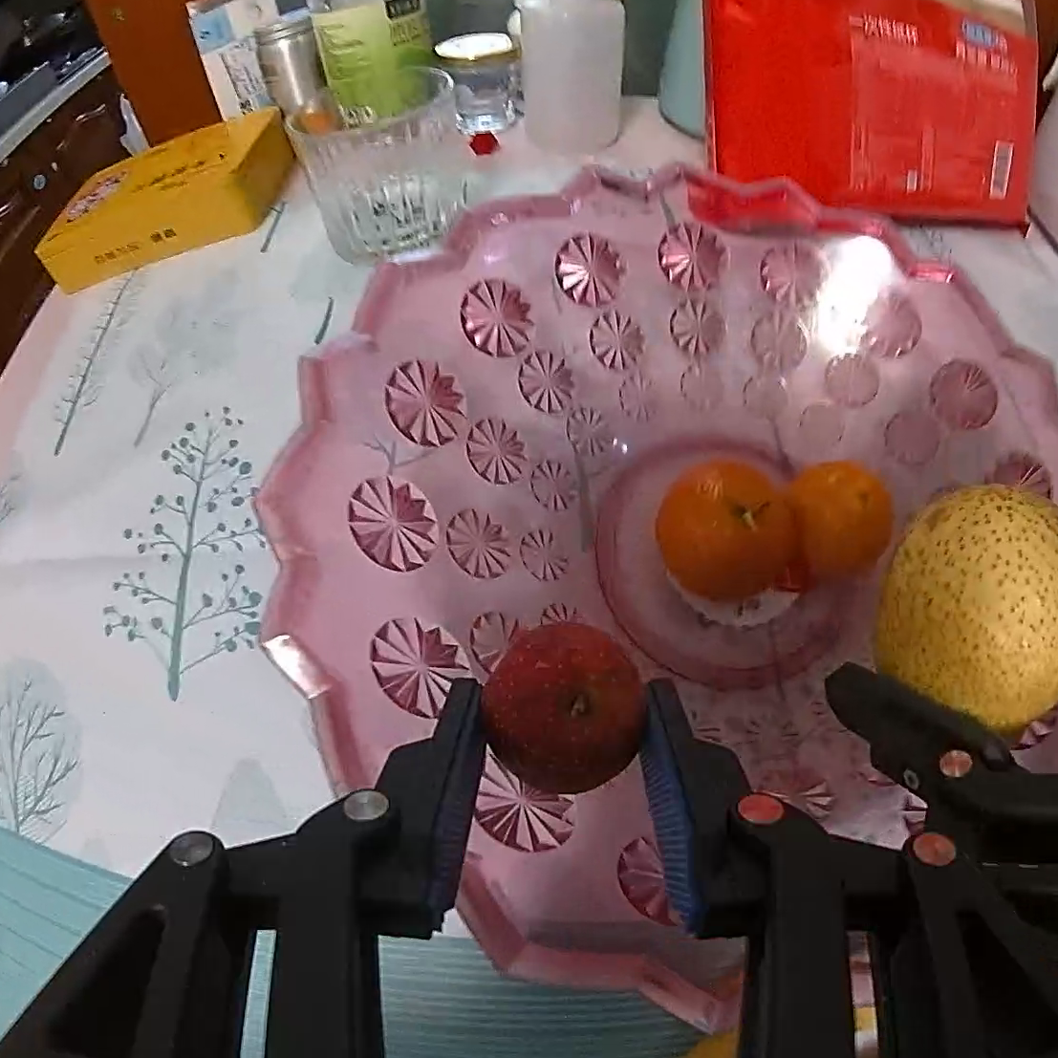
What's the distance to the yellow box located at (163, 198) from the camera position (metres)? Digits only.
0.255

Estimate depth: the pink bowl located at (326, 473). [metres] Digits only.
0.152

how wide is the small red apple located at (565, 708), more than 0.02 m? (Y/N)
Y

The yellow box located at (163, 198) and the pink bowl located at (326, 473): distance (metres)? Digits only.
0.284

